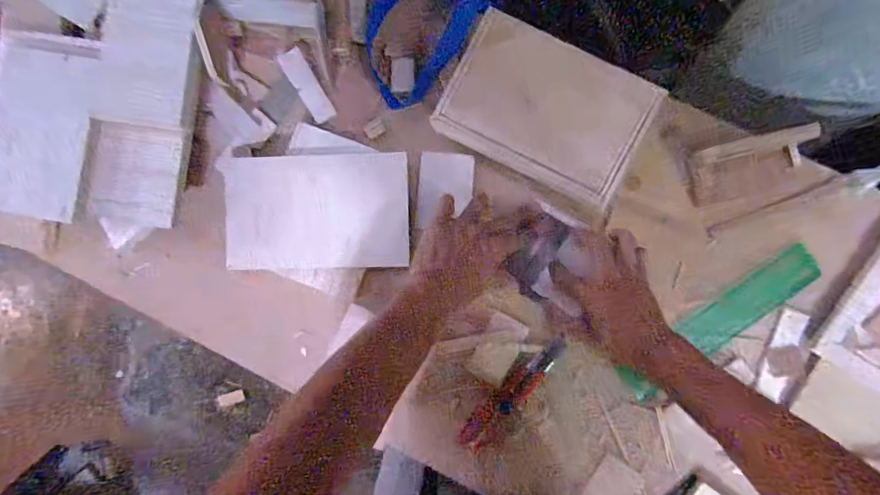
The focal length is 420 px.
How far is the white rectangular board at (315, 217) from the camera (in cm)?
51.0
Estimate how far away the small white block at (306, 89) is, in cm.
51.9
